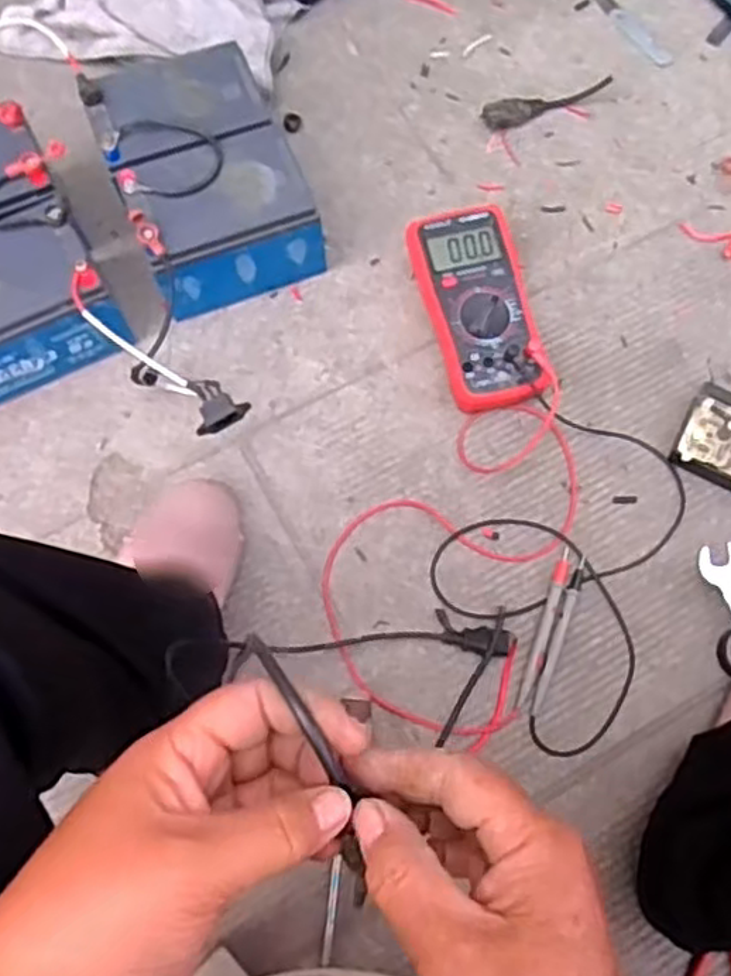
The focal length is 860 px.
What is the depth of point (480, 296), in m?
0.771
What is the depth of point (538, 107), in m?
0.881
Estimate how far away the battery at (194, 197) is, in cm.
79.3
